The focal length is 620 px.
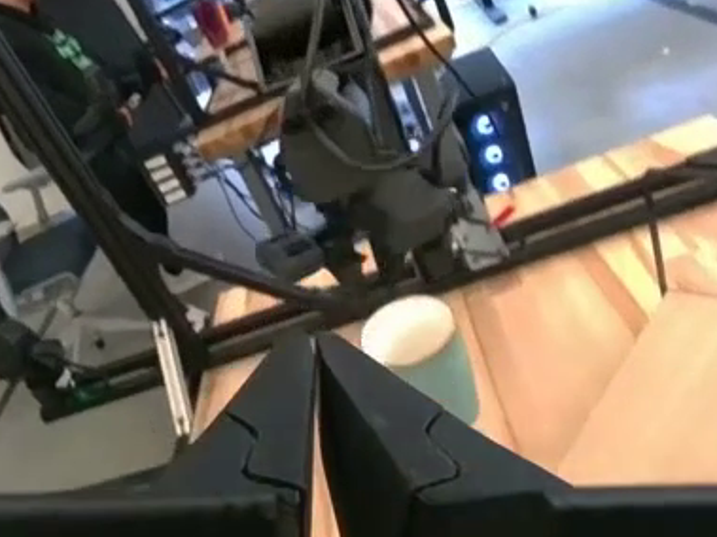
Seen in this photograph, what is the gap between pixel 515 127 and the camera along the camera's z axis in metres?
2.21

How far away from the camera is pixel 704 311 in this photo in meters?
0.59

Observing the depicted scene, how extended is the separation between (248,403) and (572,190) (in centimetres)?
86.6

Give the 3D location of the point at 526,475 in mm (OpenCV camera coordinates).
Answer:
(16, 20, 63)

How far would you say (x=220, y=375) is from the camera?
84.5 cm

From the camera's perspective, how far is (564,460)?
52.7 centimetres

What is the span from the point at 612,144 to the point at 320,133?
8.325 feet

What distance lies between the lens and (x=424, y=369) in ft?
1.86

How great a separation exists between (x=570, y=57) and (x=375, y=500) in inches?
148.25

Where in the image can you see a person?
(27, 10)

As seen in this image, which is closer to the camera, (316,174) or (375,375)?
(375,375)

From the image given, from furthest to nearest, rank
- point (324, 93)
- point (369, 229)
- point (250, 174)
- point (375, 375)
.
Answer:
point (250, 174), point (369, 229), point (324, 93), point (375, 375)

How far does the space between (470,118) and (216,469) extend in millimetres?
2197

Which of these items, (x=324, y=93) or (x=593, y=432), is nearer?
(x=324, y=93)

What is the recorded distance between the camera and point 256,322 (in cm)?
88.6

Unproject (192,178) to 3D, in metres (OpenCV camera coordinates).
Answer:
(-0.540, -0.290, 1.925)

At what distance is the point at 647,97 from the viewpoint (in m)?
2.87

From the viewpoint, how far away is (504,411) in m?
0.64
